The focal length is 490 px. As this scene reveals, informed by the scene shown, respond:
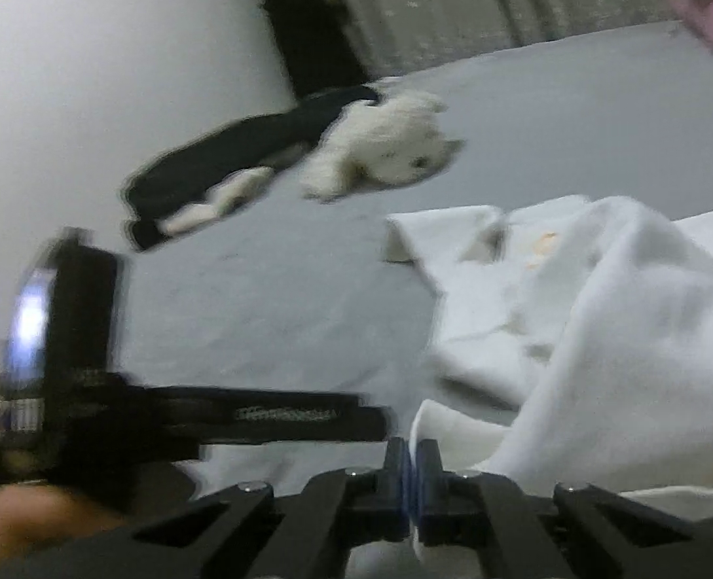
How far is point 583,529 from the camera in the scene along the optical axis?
6.6 cm

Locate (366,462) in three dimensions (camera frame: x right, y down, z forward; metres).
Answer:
(0.005, 0.107, 0.289)

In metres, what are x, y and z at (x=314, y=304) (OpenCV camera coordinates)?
(-0.042, 0.015, 0.483)

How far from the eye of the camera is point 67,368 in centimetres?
15.7

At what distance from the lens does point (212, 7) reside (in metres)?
2.150

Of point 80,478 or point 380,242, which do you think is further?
point 380,242

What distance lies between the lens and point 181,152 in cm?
104.8

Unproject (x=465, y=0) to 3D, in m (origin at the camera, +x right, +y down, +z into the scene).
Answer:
(0.501, -1.475, 2.101)

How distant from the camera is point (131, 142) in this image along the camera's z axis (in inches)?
73.12

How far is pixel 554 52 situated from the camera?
107.9cm

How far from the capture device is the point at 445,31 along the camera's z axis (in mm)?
2259

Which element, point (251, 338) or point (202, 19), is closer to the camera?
point (251, 338)

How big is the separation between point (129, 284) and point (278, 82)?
197.4 centimetres

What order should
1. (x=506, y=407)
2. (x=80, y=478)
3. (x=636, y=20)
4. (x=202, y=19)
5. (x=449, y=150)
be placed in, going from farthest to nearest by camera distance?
(x=202, y=19) → (x=636, y=20) → (x=449, y=150) → (x=506, y=407) → (x=80, y=478)

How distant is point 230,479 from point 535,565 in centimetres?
31.1

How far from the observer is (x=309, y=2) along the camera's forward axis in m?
2.295

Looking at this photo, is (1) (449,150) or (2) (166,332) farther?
(1) (449,150)

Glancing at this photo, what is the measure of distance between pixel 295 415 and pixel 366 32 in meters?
2.730

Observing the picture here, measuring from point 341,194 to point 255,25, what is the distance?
2175mm

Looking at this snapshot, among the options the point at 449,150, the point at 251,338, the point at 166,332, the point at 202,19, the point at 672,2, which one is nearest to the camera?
the point at 251,338

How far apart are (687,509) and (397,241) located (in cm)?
37.1

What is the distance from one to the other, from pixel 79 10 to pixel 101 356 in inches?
87.23

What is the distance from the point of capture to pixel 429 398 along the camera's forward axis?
0.310 m
